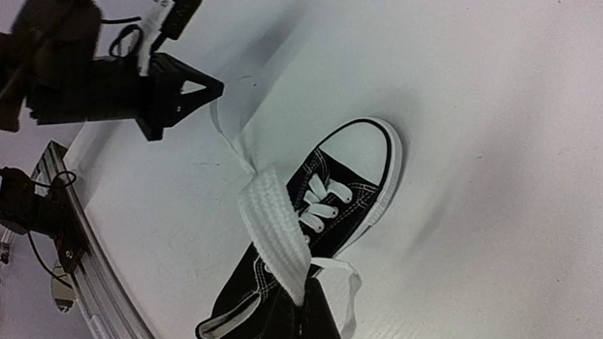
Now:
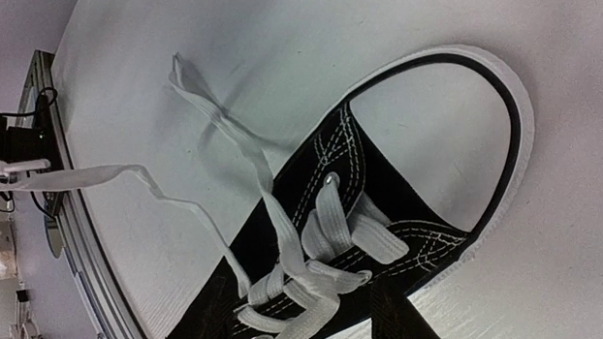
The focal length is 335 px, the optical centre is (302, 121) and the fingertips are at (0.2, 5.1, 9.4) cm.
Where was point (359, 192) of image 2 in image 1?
[327, 176]
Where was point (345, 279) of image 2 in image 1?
[327, 209]
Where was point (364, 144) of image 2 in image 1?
[328, 159]
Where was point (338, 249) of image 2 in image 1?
[323, 197]
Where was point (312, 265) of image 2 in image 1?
[312, 205]
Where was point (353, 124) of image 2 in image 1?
[322, 152]
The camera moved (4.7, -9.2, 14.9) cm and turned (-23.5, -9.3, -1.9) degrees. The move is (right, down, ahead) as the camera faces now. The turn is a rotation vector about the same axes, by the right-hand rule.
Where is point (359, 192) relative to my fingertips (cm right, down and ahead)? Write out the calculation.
Same point in image 1: (327, 176)
Lens distortion: small
Corrected for the turn = (327, 176) rotated by (23.5, 9.3, 1.9) degrees = (385, 38)
Shift in y = 38 − 192 = -154 px
Pixels from centre = 38 − 121 = -83 px
Depth = (focal length × move down − pixels from centre × move ahead) / shift = (335 × (-9.2) − (-83) × 14.9) / (-154) = (-3082 − (-1236.7)) / (-154) = -1845.3 / (-154) = 12.0 cm
Right of the camera = (x − centre x) × depth / focal length = (359 − 302) × 12.0 / 335 = 2.0 cm
Down from the camera = (y − centre y) × depth / focal length = (192 − 121) × 12.0 / 335 = 2.5 cm
Offset = (right, down, depth) − fingertips = (2.0, 2.5, 12.0) − (0.2, 5.1, 9.4) = (1.8, -2.6, 2.6) cm
If I closed now, would that point be between the fingertips? no
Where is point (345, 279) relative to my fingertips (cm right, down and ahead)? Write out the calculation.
Same point in image 1: (327, 209)
Lens distortion: large, but it mostly cancels out here
Corrected for the turn = (327, 209) rotated by (23.5, 9.3, 1.9) degrees = (382, 71)
Shift in y = 71 − 279 = -208 px
Pixels from centre = 71 − 121 = -50 px
Depth = (focal length × move down − pixels from centre × move ahead) / shift = (335 × (-9.2) − (-50) × 14.9) / (-208) = (-3082 − (-745)) / (-208) = -2337 / (-208) = 11.2 cm
Right of the camera ≈ 1.6 cm
Down from the camera ≈ 5.8 cm
Offset = (right, down, depth) − fingertips = (1.6, 5.8, 11.2) − (0.2, 5.1, 9.4) = (1.4, 0.7, 1.8) cm
If I closed now, would that point be between the fingertips? maybe
